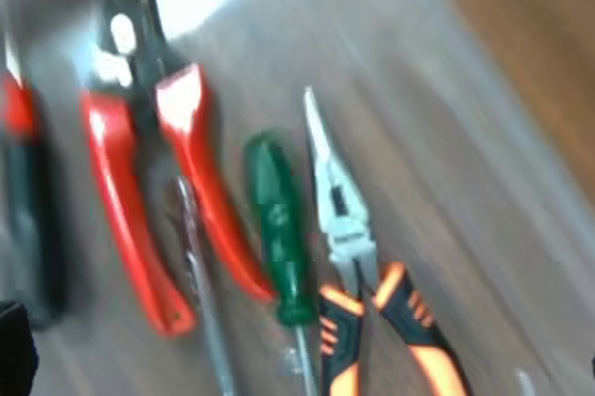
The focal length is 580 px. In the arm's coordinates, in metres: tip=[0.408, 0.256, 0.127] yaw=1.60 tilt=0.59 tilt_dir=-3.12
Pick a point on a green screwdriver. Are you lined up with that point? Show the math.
Green screwdriver: at (273, 189)
Spot straight below the gripper: (312, 269)
Error right in the image ~ -0.015 m
Error up in the image ~ 0.030 m
Image right, in the arm's axes = (cos(yaw), sin(yaw)) = (cos(1.60), sin(1.60)) = (-0.029, 1.000)
Image up, in the arm's axes = (-sin(yaw), cos(yaw)) = (-1.000, -0.029)
Move = error right * image right + error up * image up = -0.015 * (-0.029, 1.000) + 0.030 * (-1.000, -0.029) = (-0.030, -0.016) m
Goal = tip + move = (0.408, 0.256) + (-0.030, -0.016) = (0.378, 0.240) m
Length of the move = sqrt((-0.030)**2 + (-0.016)**2) = 0.034 m
Lined up (within 0.02 m)? 0.034 >= 0.02, so no
